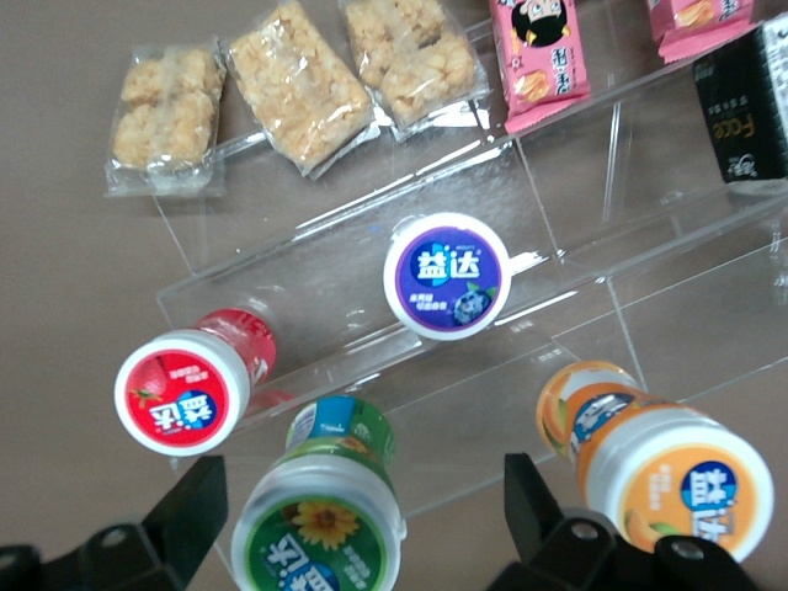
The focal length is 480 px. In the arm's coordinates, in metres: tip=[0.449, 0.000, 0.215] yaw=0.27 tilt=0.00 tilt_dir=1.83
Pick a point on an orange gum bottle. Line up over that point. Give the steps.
Orange gum bottle: pixel (659, 473)
Going straight down, the gripper lands at: (388, 330)
Offset right in the picture ~ 0.091 m
Offset up in the picture ~ -0.003 m
Picture right, in the arm's axes = (cos(yaw), sin(yaw)) = (cos(0.27), sin(0.27)) = (0.964, 0.267)
Picture up, in the arm's axes = (-sin(yaw), cos(yaw)) = (-0.267, 0.964)
Move = offset right * picture right + offset up * picture up = 0.091 * (0.964, 0.267) + (-0.003) * (-0.267, 0.964) = (0.089, 0.021) m
New position = tip + move = (0.449, 0.000) + (0.089, 0.021) = (0.538, 0.021) m
Distance to move = sqrt(0.089**2 + 0.021**2) = 0.091 m
Already lined up (within 0.02 m)? 0.091 >= 0.02, so no
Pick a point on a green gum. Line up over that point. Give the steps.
Green gum: pixel (324, 515)
Going straight down, the gripper lands at: (388, 330)
Offset right in the picture ~ -0.014 m
Offset up in the picture ~ -0.014 m
Picture right, in the arm's axes = (cos(yaw), sin(yaw)) = (cos(0.27), sin(0.27)) = (0.964, 0.267)
Picture up, in the arm's axes = (-sin(yaw), cos(yaw)) = (-0.267, 0.964)
Move = offset right * picture right + offset up * picture up = -0.014 * (0.964, 0.267) + (-0.014) * (-0.267, 0.964) = (-0.010, -0.017) m
New position = tip + move = (0.449, 0.000) + (-0.010, -0.017) = (0.439, -0.017) m
Distance to move = sqrt((-0.010)**2 + (-0.017)**2) = 0.01972 m
Already lined up (within 0.02 m)? 0.01972 < 0.02, so yes
